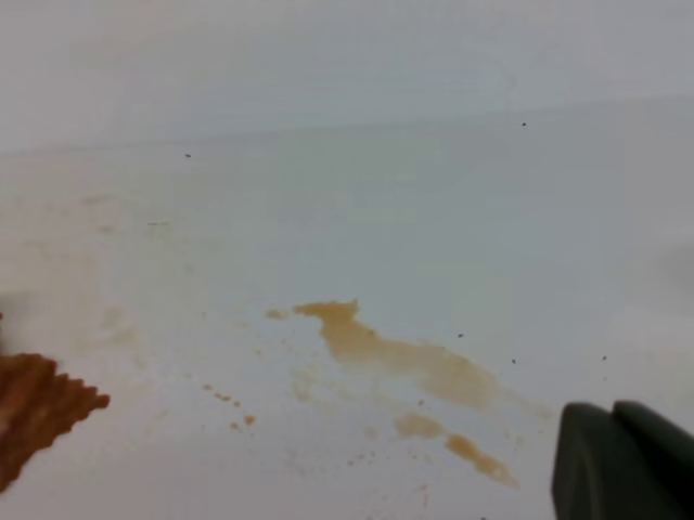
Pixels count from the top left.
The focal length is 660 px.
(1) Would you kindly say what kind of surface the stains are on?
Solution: A flat white tabletop-like surface
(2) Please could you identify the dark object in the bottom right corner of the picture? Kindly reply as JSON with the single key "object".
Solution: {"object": "gripper fingers"}
(3) Quick one: depth of the smaller amber blotch at (479, 459)?
Solution: Close to 33.1 cm.
(4) Depth of pixel (195, 337) from the viewer?
Solution: Approximately 39.7 cm.
(5) How far back from the lens is pixel (114, 169)?
Solution: Close to 55.2 cm.
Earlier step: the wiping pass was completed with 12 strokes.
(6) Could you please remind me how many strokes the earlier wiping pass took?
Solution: 12 strokes
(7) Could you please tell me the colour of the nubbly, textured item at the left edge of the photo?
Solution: Reddish brown
